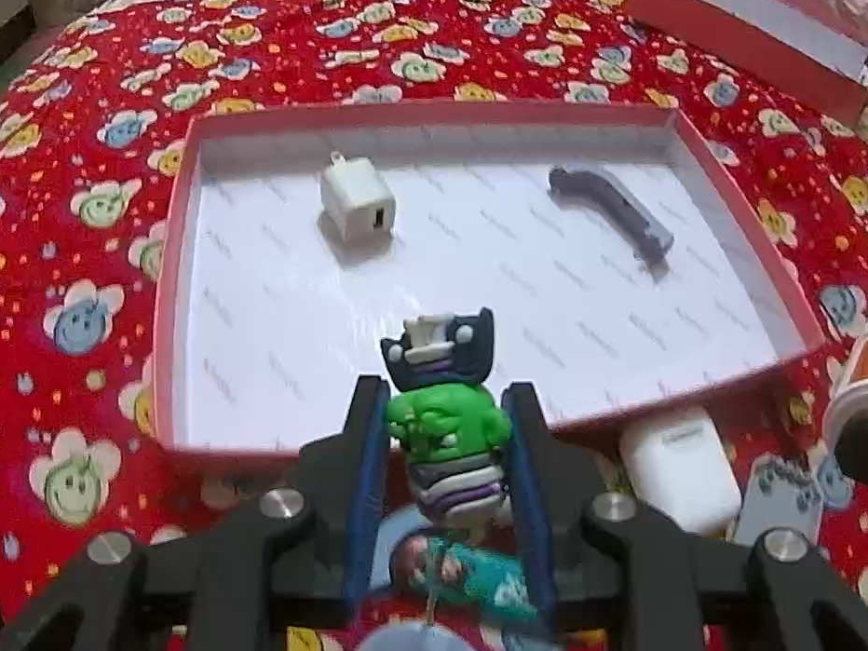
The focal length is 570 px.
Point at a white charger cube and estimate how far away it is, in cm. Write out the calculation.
Location: (355, 201)
Endpoints: (333, 160), (377, 237)
Apparent span = sqrt((377 - 333)**2 + (237 - 160)**2) = 89 px
Physical span ~ 4.1 cm
Distance from the camera = focal length * physical span / apparent span = 570 * 4.1 / 89 = 26.3 cm
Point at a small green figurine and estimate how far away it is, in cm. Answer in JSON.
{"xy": [443, 429], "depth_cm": 10.4}
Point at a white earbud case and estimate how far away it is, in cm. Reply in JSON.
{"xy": [678, 467], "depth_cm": 19.1}
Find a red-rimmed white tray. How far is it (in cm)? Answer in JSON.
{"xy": [436, 113], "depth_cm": 29.6}
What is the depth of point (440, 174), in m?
0.301
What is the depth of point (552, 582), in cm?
6.8
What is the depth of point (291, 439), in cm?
19.9
